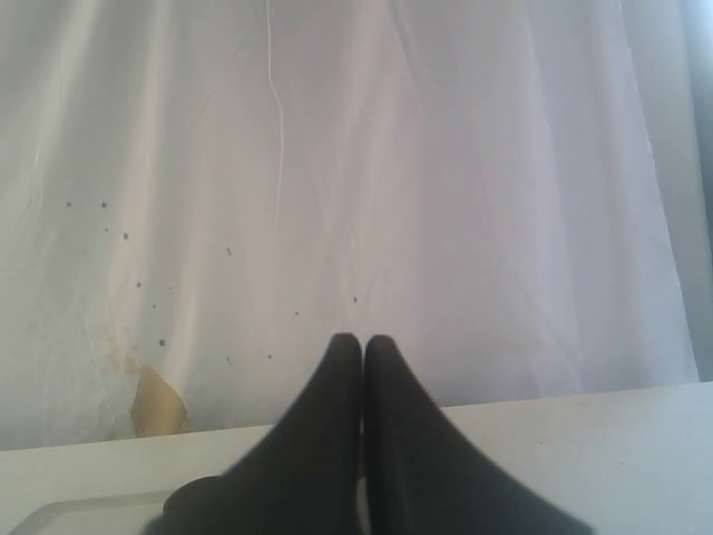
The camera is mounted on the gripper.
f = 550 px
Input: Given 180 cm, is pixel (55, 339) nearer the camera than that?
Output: Yes.
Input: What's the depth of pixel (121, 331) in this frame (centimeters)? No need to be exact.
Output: 92 cm.
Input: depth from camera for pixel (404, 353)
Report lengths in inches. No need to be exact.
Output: 32 in.
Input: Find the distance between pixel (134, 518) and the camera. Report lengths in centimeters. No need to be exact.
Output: 68 cm.
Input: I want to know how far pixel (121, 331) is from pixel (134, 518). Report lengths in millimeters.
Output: 327 mm.
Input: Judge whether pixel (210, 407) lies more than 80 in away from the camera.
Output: No.
